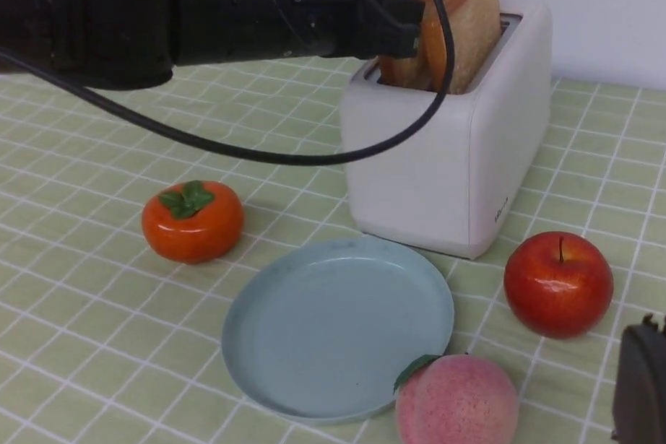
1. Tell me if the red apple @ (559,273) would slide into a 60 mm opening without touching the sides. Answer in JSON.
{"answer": false}
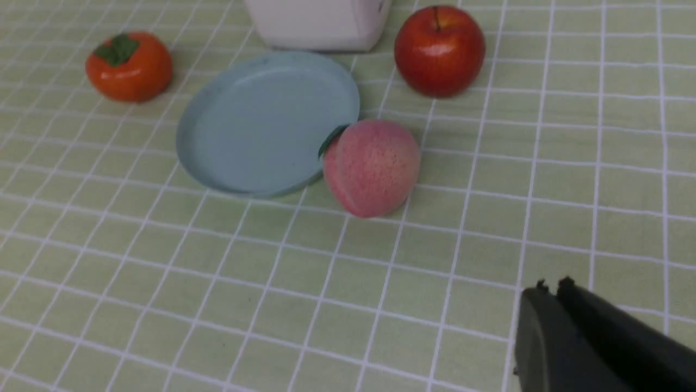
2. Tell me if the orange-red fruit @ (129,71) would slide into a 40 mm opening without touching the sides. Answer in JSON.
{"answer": false}
